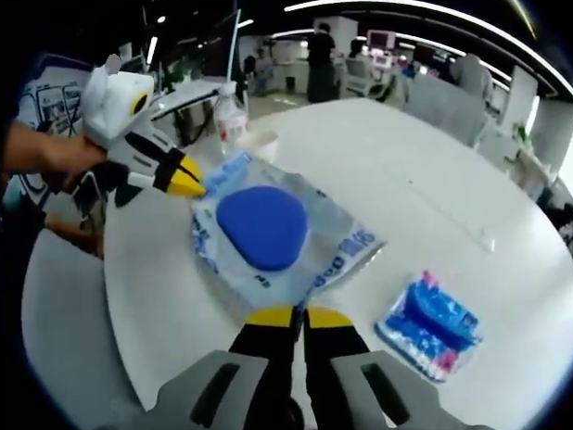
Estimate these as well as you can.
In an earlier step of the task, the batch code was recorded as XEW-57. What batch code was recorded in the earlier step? The batch code recorded was XEW-57.
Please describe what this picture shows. The picture shows yellow-tipped grippers at the bottom and left of a white table that holds two blue and white plastic packages, with a bottle nearby and an office in the background.
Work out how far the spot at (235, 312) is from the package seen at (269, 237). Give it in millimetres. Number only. 112
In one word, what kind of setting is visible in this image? Office
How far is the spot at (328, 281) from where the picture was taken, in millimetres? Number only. 121
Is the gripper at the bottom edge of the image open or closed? The gripper is closed or very nearly closed.
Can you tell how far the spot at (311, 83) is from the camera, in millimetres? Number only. 2931
